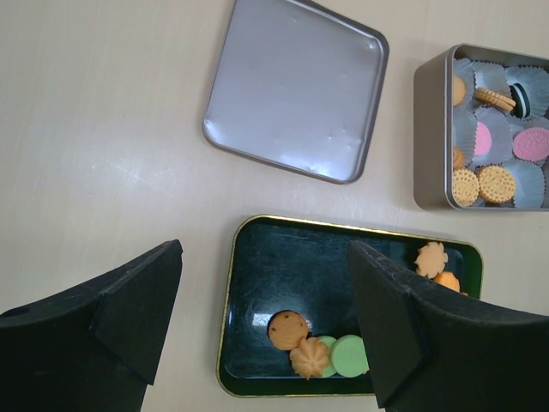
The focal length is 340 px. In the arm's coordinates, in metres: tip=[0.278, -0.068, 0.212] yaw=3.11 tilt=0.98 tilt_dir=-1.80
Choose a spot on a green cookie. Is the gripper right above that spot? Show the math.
Green cookie: at (347, 354)
Where the gripper would land: (216, 238)
Gap right in the picture ≈ 0.138 m
Gap up in the picture ≈ -0.126 m
Picture right, in the arm's axes = (cos(yaw), sin(yaw)) = (cos(3.11), sin(3.11)) = (-1.000, 0.032)
Picture up, in the arm's axes = (-sin(yaw), cos(yaw)) = (-0.032, -1.000)
Move = gap right × picture right + gap up × picture up = 0.138 × (-1.000, 0.032) + (-0.126) × (-0.032, -1.000) = (-0.134, 0.130) m
Target = tip + move = (0.278, -0.068) + (-0.134, 0.130) = (0.144, 0.062) m
Distance to move = √((-0.134)² + 0.130²) = 0.187 m
Lined up (within 0.02 m)? 0.187 ≥ 0.02, so no
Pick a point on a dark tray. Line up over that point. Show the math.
Dark tray: at (288, 262)
Where the gripper would land: (216, 238)
Gap right in the picture ≈ 0.077 m
Gap up in the picture ≈ -0.027 m
Picture right, in the arm's axes = (cos(yaw), sin(yaw)) = (cos(3.11), sin(3.11)) = (-1.000, 0.032)
Picture up, in the arm's axes = (-sin(yaw), cos(yaw)) = (-0.032, -1.000)
Move = gap right × picture right + gap up × picture up = 0.077 × (-1.000, 0.032) + (-0.027) × (-0.032, -1.000) = (-0.076, 0.029) m
Target = tip + move = (0.278, -0.068) + (-0.076, 0.029) = (0.202, -0.039) m
Distance to move = √((-0.076)² + 0.029²) = 0.081 m
Lined up already (within 0.02 m)? 0.081 ≥ 0.02, so no
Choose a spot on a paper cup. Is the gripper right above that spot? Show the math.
Paper cup: at (528, 196)
Where the gripper would land: (216, 238)
Gap right in the picture ≈ 0.396 m
Gap up in the picture ≈ 0.048 m
Picture right, in the arm's axes = (cos(yaw), sin(yaw)) = (cos(3.11), sin(3.11)) = (-1.000, 0.032)
Picture up, in the arm's axes = (-sin(yaw), cos(yaw)) = (-0.032, -1.000)
Move = gap right × picture right + gap up × picture up = 0.396 × (-1.000, 0.032) + 0.048 × (-0.032, -1.000) = (-0.398, -0.035) m
Target = tip + move = (0.278, -0.068) + (-0.398, -0.035) = (-0.120, -0.103) m
Distance to move = √((-0.398)² + (-0.035)²) = 0.400 m
Lined up (within 0.02 m)? 0.400 ≥ 0.02, so no
